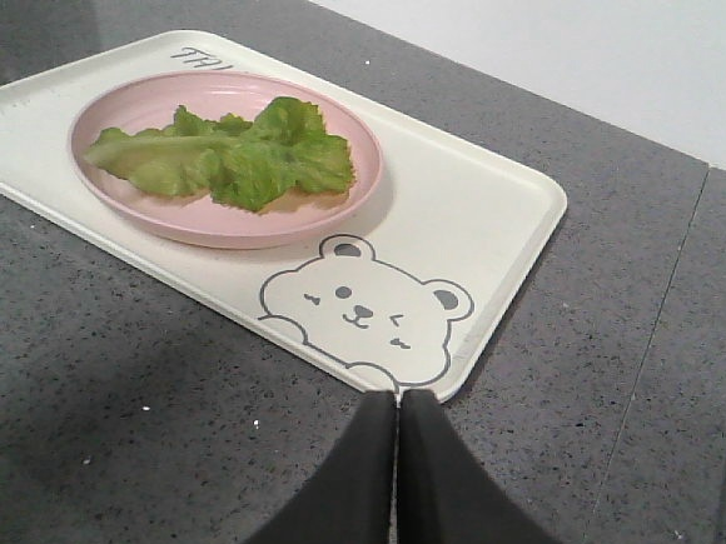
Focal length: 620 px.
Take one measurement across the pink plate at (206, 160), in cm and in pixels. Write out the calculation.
Physical size ≈ 19.1 cm
Endpoints: (74, 160), (382, 160)
Size in pixels = 382 − 74 = 308 px
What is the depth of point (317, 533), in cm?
7.1
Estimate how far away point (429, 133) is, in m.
0.517
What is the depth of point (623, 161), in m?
0.569
